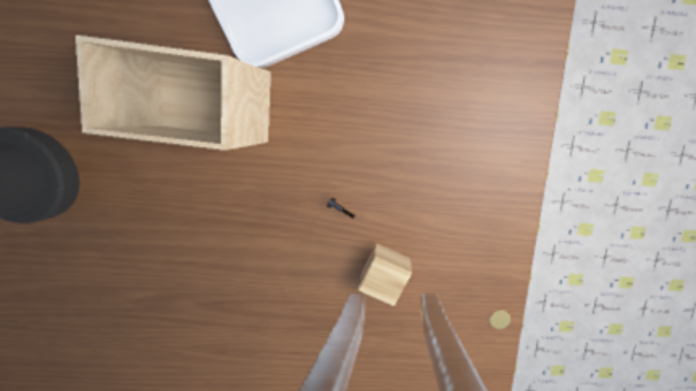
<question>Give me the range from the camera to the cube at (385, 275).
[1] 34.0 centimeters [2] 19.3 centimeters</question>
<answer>[1]</answer>
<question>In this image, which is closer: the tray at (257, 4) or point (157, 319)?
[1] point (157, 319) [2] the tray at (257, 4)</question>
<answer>[2]</answer>
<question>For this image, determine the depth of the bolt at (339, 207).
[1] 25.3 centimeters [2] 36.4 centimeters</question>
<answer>[2]</answer>
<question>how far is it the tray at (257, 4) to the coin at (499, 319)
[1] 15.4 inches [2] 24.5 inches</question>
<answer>[1]</answer>
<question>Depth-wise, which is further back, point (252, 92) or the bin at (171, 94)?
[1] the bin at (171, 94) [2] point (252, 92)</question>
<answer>[1]</answer>
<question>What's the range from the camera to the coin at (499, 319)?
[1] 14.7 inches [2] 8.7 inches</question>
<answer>[1]</answer>
